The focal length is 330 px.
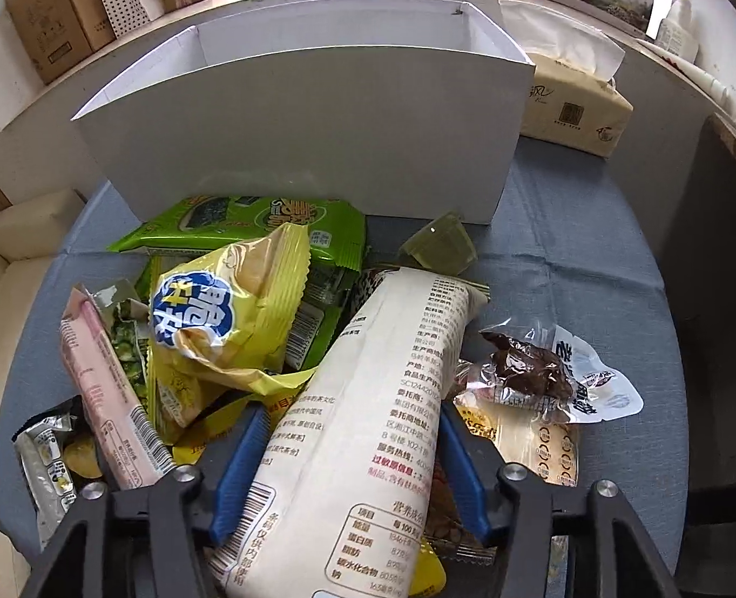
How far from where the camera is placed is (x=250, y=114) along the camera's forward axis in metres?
0.152

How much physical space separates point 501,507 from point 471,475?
0.041 feet

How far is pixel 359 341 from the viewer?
11.0cm

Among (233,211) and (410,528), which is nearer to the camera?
(410,528)

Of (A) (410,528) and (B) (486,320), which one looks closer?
(A) (410,528)

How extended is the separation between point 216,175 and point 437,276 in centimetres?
15.4

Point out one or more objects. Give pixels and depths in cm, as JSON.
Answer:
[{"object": "long white packet", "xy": [375, 435], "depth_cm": 7.8}, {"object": "tissue box", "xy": [575, 95], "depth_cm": 22.0}]

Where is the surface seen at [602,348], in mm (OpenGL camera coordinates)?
(149, -28, -169)

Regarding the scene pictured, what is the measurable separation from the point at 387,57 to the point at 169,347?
154 mm

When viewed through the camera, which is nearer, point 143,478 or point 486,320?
point 143,478

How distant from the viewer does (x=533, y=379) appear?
0.443 ft

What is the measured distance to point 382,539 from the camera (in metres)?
0.058

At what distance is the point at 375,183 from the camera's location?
0.193m

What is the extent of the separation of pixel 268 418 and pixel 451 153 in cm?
15.8

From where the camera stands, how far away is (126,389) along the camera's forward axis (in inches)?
4.85

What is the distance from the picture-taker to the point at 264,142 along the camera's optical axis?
0.555ft

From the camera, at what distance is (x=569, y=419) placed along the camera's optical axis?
0.409ft

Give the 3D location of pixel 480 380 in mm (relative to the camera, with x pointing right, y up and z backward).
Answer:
(50, -35, -138)
